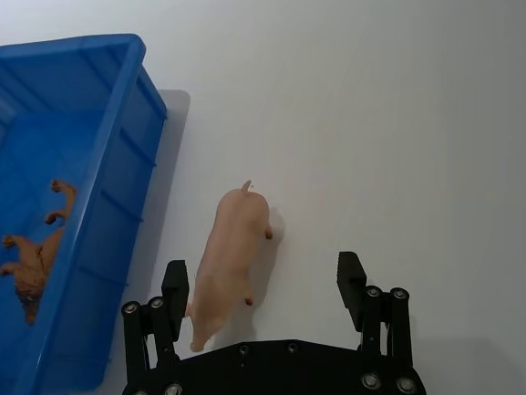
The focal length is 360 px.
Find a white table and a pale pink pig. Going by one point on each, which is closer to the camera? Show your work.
White table: pixel (399, 94), depth ≈ 28.3 cm
Pale pink pig: pixel (231, 259), depth ≈ 19.7 cm
Compare the depths: 19.7 < 28.3
Answer: pale pink pig
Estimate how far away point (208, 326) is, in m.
0.192
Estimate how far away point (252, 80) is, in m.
0.319
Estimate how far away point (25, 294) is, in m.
0.220
